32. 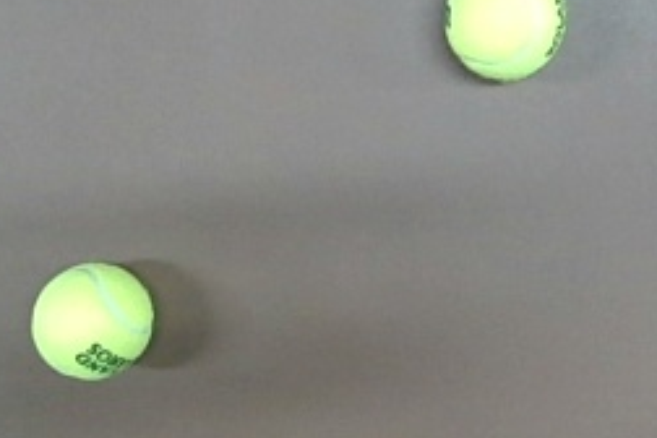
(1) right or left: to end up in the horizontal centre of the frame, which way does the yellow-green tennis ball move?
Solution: Right.
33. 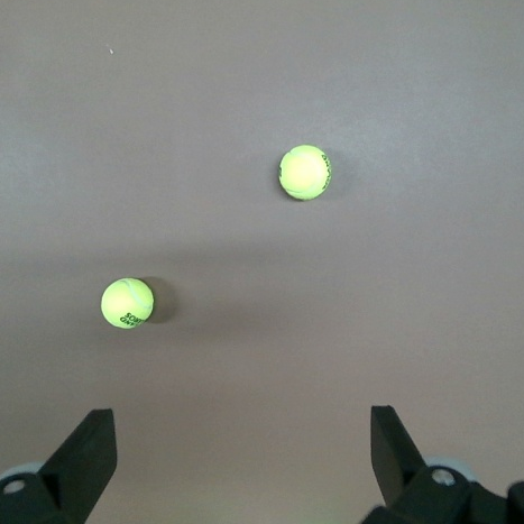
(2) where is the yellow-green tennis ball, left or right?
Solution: Left.
